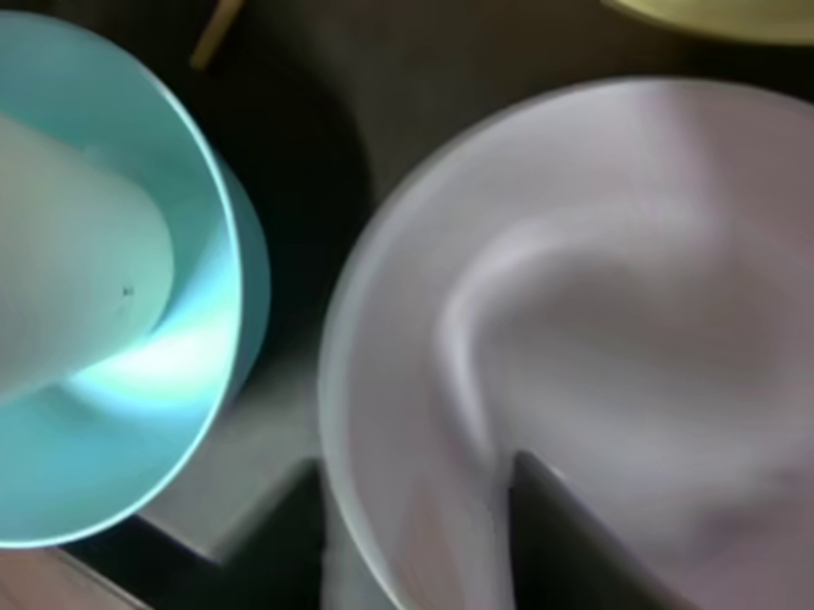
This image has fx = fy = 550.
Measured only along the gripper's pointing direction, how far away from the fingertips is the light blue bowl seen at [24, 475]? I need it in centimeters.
4 centimeters
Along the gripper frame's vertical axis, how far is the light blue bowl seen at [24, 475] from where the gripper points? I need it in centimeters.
down 3 centimeters
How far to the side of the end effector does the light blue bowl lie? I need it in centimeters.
left 10 centimeters
